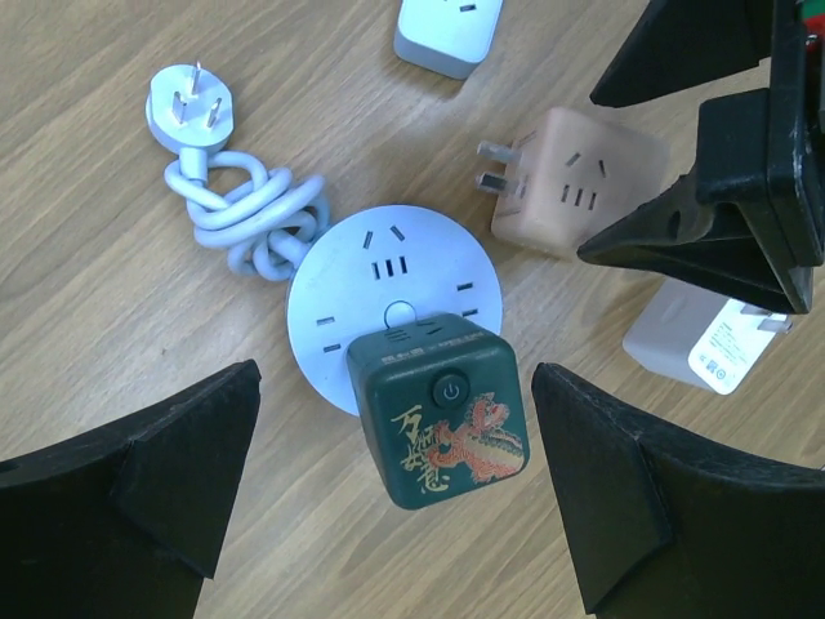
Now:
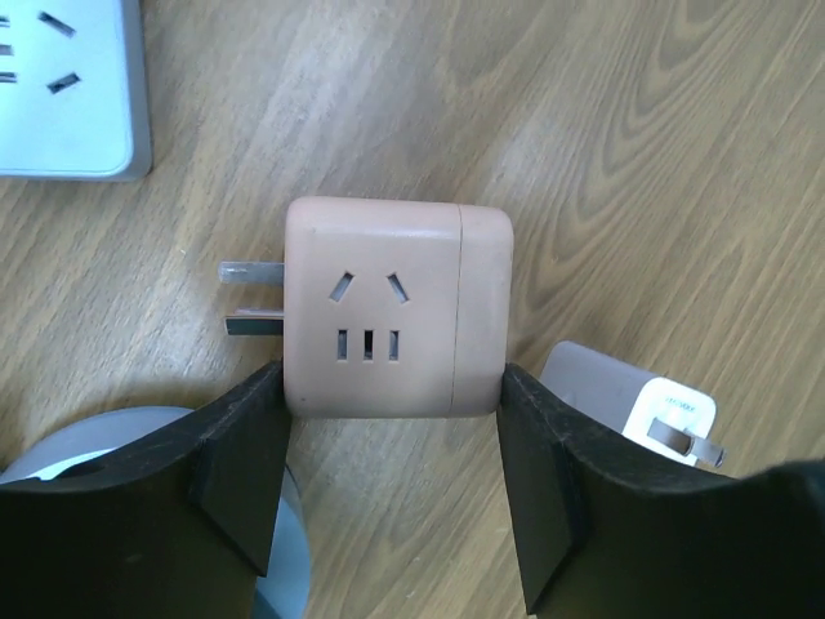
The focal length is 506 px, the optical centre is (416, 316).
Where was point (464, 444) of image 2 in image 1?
[593, 323]
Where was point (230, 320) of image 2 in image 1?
[485, 175]
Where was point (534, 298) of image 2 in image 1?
hidden
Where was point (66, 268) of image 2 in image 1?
[400, 119]
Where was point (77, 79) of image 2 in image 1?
[474, 8]
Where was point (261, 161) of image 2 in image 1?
[527, 93]
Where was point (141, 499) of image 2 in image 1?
on the gripper
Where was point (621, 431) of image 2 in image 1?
[724, 303]
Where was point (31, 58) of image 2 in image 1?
out of view
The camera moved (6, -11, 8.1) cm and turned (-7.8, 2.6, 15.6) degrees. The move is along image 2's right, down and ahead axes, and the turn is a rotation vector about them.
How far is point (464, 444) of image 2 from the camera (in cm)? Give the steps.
Match in image 1: (593, 323)
Lens distortion: small
Corrected for the turn = (593, 323) rotated by (7.8, -2.6, -15.6) degrees = (556, 210)
Disparity in y = 210 - 444 = -234 px
Pixels from centre = 210 - 316 = -106 px
Depth = (focal length * move down - pixels from centre * move ahead) / disparity = (506 * (-11) - (-106) * 8.1) / (-234) = (-5566 - (-858.6)) / (-234) = -4707.4 / (-234) = 20.1 cm
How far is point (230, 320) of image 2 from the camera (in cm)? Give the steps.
Match in image 1: (485, 175)
Lens distortion: small
Corrected for the turn = (485, 175) rotated by (7.8, -2.6, -15.6) degrees = (413, 88)
Disparity in y = 88 - 320 = -232 px
Pixels from centre = 88 - 316 = -228 px
Depth = (focal length * move down - pixels from centre * move ahead) / disparity = (506 * (-11) - (-228) * 8.1) / (-232) = (-5566 - (-1846.8)) / (-232) = -3719.2 / (-232) = 16.0 cm
